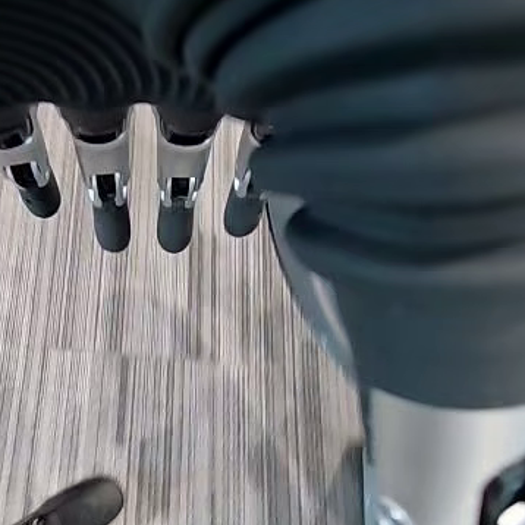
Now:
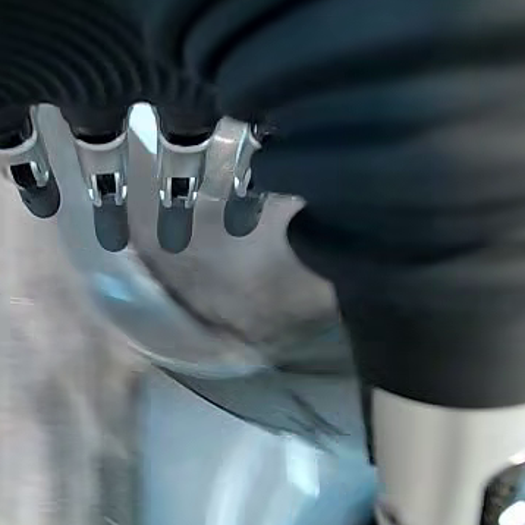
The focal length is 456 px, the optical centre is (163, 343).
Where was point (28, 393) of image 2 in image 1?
[244, 451]
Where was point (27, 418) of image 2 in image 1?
[242, 476]
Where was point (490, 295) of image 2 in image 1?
on the gripper
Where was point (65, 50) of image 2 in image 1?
on the gripper
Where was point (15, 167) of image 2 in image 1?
on the gripper
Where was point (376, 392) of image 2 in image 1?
on the gripper
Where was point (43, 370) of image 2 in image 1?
[257, 429]
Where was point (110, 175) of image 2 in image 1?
on the gripper
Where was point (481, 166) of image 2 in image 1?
on the gripper
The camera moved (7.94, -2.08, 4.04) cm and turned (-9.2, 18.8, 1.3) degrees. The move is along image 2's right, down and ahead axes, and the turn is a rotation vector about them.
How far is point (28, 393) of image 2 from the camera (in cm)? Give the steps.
Match in image 1: (244, 451)
Lens distortion: small
With the camera's turn undone = (244, 451) rotated by (9.2, -18.8, -1.3) degrees = (94, 375)
Parallax in x = 94 − 28 = 66 px
Pixels from centre = 94 − 163 = -69 px
Depth = (focal length × move right − pixels from centre × move ahead) ÷ parallax = (456 × 7.94 − (-69) × 4.04) ÷ 66 = (3620.64 − (-278.76)) ÷ 66 = 3899.4 ÷ 66 = 59.1 cm
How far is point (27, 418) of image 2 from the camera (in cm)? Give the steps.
Match in image 1: (242, 476)
Lens distortion: small
With the camera's turn undone = (242, 476) rotated by (9.2, -18.8, -1.3) degrees = (93, 399)
Parallax in x = 93 − 27 = 66 px
Pixels from centre = 93 − 163 = -70 px
Depth = (focal length × move right − pixels from centre × move ahead) ÷ parallax = (456 × 7.94 − (-70) × 4.04) ÷ 66 = (3620.64 − (-282.8)) ÷ 66 = 3903.44 ÷ 66 = 59.1 cm
